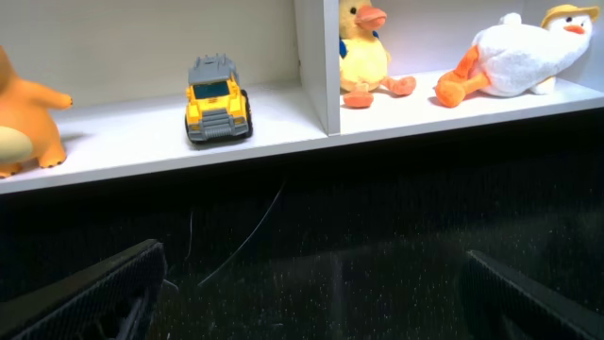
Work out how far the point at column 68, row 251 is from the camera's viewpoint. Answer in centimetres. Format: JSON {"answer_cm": 33.2}
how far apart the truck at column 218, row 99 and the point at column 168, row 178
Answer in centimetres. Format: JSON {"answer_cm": 19.9}
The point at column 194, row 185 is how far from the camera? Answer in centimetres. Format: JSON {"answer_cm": 42.3}
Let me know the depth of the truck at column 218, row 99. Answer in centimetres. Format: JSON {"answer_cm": 28.9}
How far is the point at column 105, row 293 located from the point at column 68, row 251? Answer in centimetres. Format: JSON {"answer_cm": 33.6}
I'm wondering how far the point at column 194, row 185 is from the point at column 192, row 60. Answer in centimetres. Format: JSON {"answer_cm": 17.6}
